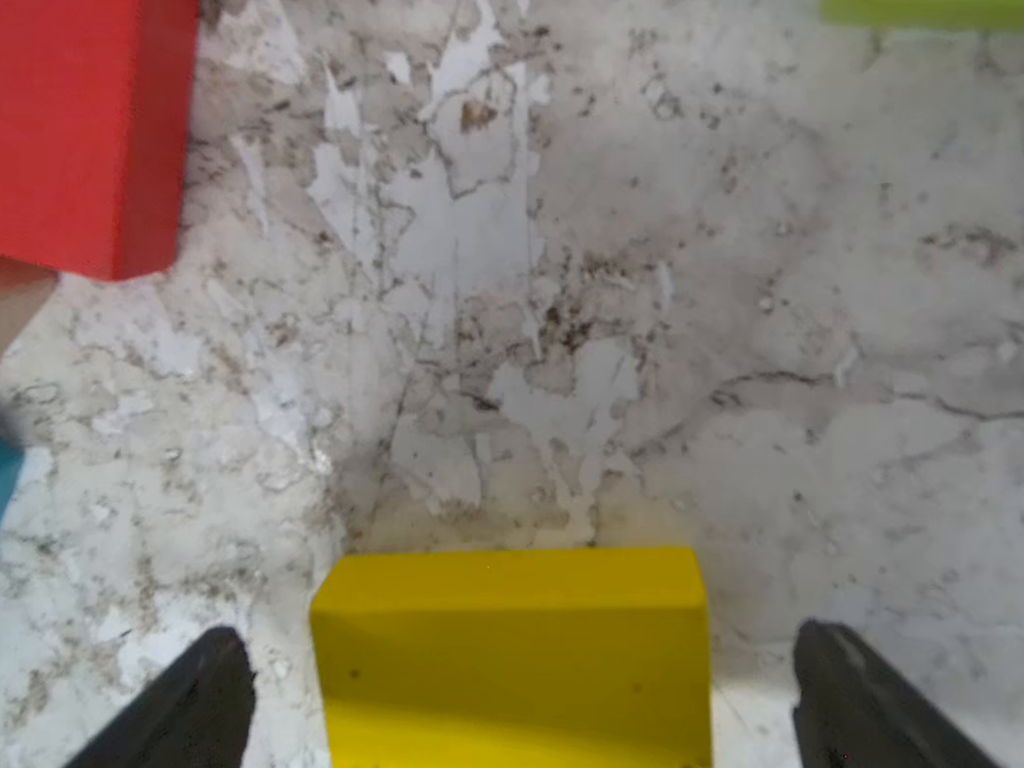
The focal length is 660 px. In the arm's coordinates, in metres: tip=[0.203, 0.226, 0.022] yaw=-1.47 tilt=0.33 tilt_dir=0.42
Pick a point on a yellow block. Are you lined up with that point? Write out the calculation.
Yellow block: pixel (516, 668)
Spot straight below the gripper: (513, 660)
Gap right in the picture: about 0.000 m
Gap up in the picture: about -0.001 m
Picture right, in the arm's axes = (cos(yaw), sin(yaw)) = (cos(-1.47), sin(-1.47)) = (0.101, -0.995)
Picture up, in the arm's axes = (-sin(yaw), cos(yaw)) = (0.995, 0.101)
Move = gap right * picture right + gap up * picture up = 0.000 * (0.101, -0.995) + (-0.001) * (0.995, 0.101) = (-0.001, 0.000) m
Goal = tip + move = (0.203, 0.226) + (-0.001, 0.000) = (0.202, 0.226) m
Distance to move = sqrt((-0.001)^2 + 0.000^2) = 0.001 m
Lined up (within 0.02 m)? 0.001 < 0.02, so yes
